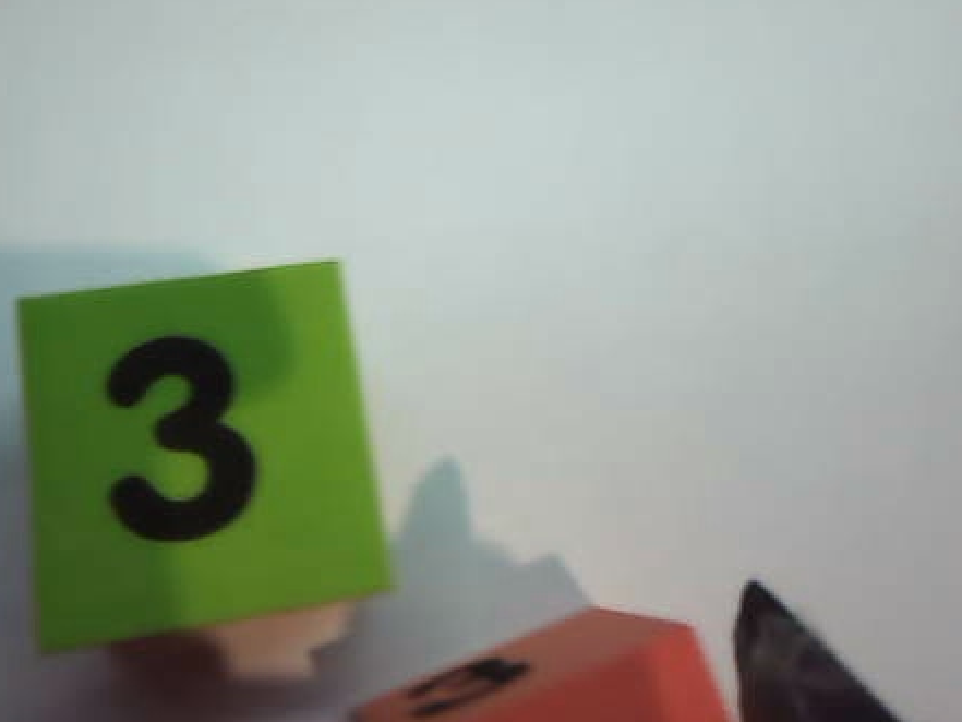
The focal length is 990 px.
Toward which side of the frame must the lime green block at (203,491) be moved to get to the orange block at (603,675)? Say left or right.
Right.
Direction in the image for moving the orange block at (603,675) to the lime green block at (203,491)? Answer up or down.
Up.
Does a forward move of 5 centimeters leave the gripper's fingertips short of the orange block at (603,675)?
No.
